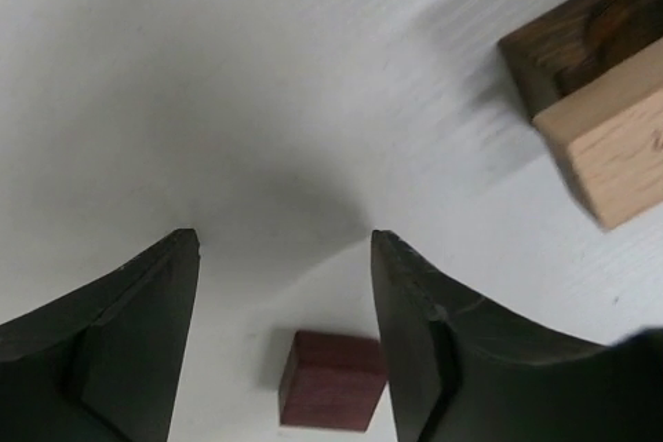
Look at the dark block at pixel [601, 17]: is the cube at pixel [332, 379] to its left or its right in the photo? Left.
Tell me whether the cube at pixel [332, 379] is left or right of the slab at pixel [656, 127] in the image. Left.
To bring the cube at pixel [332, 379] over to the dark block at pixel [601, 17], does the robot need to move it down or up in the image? Up.
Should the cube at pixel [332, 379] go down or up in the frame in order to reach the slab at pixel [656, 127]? Up.
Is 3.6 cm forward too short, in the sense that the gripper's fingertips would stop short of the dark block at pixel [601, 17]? No.
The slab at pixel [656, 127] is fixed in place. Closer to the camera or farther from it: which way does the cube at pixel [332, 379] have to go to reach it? Closer.
